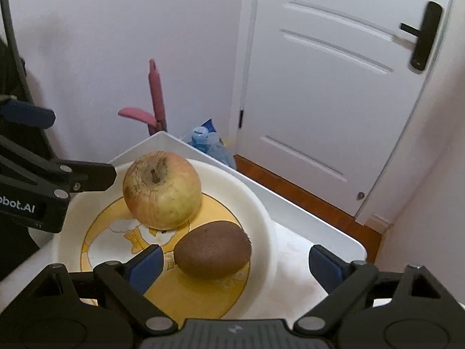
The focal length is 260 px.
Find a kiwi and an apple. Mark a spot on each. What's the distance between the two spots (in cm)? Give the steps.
Kiwi: pixel (212, 250), depth ≈ 19.9 cm
Apple: pixel (162, 189), depth ≈ 20.7 cm
Offset in the image plane ≈ 6.3 cm
Depth offset = 20.7 - 19.9 = 0.8 cm
Total distance = √(offset in the image plane² + depth offset²) = √(6.3² + 0.8²) = 6.4 cm
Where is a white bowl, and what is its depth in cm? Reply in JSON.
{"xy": [266, 217], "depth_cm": 23.4}
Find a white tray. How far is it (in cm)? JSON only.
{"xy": [335, 230], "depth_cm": 22.9}
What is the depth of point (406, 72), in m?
0.73
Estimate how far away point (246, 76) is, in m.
1.17
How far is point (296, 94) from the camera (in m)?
1.08
